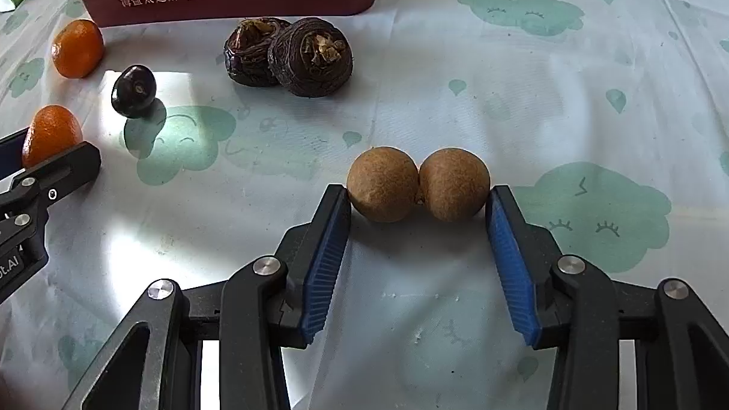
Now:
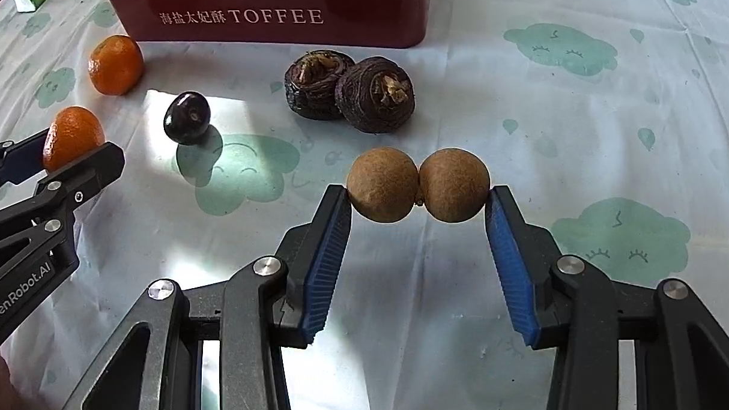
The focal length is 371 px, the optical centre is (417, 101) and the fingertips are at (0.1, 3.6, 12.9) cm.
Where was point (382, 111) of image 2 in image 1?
[313, 72]
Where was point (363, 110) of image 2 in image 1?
[293, 71]
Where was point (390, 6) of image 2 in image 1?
out of view
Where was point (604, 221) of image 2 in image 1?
[565, 189]
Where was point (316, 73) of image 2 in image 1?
[252, 38]
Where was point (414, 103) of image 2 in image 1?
[351, 65]
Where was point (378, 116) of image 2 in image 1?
[309, 77]
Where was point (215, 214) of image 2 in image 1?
[152, 185]
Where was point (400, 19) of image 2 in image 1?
out of view
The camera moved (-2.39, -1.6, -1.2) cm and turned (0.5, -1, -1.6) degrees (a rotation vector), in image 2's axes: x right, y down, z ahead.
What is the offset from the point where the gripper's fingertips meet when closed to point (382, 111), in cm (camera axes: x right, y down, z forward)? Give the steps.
In image 1: (313, 72)
Lens distortion: small
Without the rotation = (313, 72) rotated by (-0.5, 1, 1.6) degrees = (321, 73)
Shift in x = 321 - 382 = -61 px
Pixels from centre = 321 - 417 = -96 px
Depth = (focal length · move right - pixels from centre · move ahead) / shift = (371 · (-2.39) - (-96) · (-1.2)) / (-61) = (-886.69 - 115.2) / (-61) = -1001.89 / (-61) = 16.4 cm
Right of the camera = (x - centre x) · depth / focal length = (382 - 417) · 16.4 / 371 = -1.5 cm
Down from the camera = (y - centre y) · depth / focal length = (111 - 101) · 16.4 / 371 = 0.4 cm
Offset = (right, down, depth) - fingertips = (-1.5, 0.4, 16.4) - (0.1, 3.6, 12.9) = (-1.6, -3.2, 3.5) cm
Between the fingers? no
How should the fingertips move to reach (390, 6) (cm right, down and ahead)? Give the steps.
In image 1: out of view, so can't triangulate
Depth by eye ≈ 18.8 cm
Right of the camera = (x - centre x) · depth / focal length = (390 - 417) · 18.8 / 371 = -1.4 cm
Down from the camera = (y - centre y) · depth / focal length = (6 - 101) · 18.8 / 371 = -4.8 cm
Offset = (right, down, depth) - fingertips = (-1.4, -4.8, 18.8) - (0.1, 3.6, 12.9) = (-1.5, -8.4, 5.9) cm
Between the fingers? no
